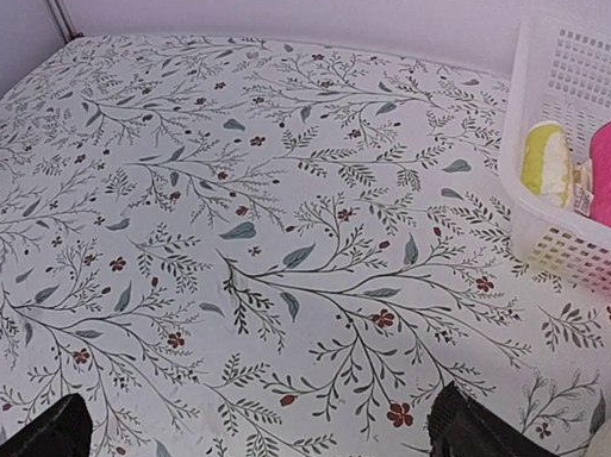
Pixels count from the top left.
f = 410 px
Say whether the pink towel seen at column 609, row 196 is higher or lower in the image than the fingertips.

higher

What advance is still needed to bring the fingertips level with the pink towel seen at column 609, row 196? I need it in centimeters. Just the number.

16.0

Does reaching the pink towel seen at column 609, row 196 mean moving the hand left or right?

right

